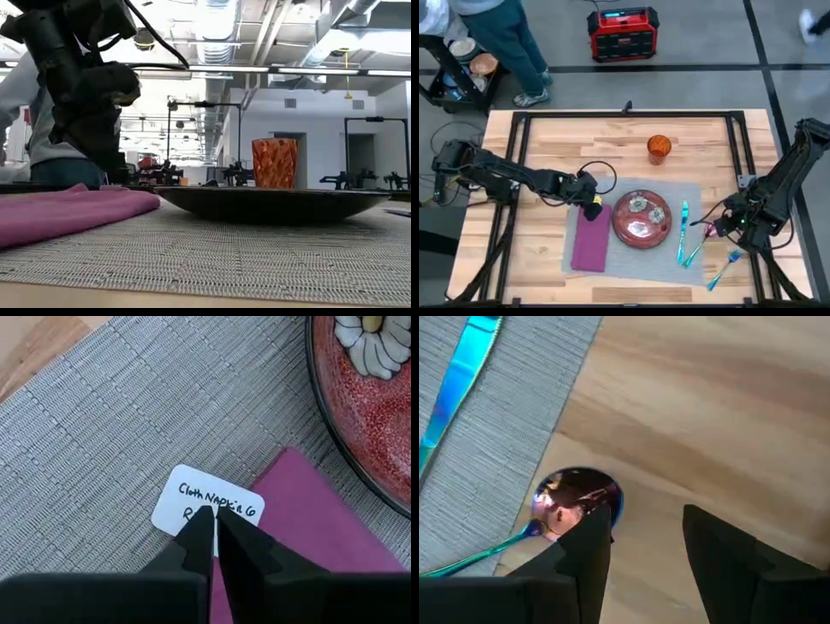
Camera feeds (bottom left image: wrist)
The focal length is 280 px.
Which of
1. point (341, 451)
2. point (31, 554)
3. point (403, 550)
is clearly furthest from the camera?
point (403, 550)

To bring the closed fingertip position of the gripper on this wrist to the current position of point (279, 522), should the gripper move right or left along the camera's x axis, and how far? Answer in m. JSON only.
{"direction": "right", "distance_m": 0.035}

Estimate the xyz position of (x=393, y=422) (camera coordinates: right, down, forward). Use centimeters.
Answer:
(11.6, -2.9, 17.4)

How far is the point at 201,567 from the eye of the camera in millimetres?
60

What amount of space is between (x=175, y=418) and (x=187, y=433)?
1.1cm

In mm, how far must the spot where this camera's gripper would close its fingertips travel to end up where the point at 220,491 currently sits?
37

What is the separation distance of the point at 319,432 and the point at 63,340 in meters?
0.15

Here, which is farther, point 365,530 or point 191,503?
point 365,530

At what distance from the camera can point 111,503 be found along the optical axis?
0.459ft

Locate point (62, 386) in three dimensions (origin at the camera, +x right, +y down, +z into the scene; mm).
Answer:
(-74, -44, 140)

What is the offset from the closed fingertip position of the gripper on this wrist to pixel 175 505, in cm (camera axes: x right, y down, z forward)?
(-2.1, -0.1, 3.5)

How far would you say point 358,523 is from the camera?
166 millimetres

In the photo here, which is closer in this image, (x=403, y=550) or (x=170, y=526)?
(x=170, y=526)

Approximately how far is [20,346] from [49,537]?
3.86 inches

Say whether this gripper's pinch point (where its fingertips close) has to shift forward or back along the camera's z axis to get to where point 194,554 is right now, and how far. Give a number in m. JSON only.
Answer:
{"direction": "back", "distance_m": 0.044}

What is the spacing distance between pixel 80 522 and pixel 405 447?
19.3cm

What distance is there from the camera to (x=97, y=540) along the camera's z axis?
0.447 feet

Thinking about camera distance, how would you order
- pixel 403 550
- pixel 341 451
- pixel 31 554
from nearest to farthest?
pixel 31 554, pixel 341 451, pixel 403 550

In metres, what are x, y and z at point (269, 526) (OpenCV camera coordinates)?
(0.034, 0.031, 0.151)

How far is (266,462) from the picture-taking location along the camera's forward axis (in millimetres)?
163

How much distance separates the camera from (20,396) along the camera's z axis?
5.28 inches

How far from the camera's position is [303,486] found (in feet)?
0.52

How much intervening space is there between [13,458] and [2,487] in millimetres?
15

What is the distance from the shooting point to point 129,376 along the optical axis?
0.15 meters

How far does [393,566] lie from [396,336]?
14.3 cm

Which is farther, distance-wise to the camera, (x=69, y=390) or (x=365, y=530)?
(x=365, y=530)

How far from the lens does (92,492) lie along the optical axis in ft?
0.45
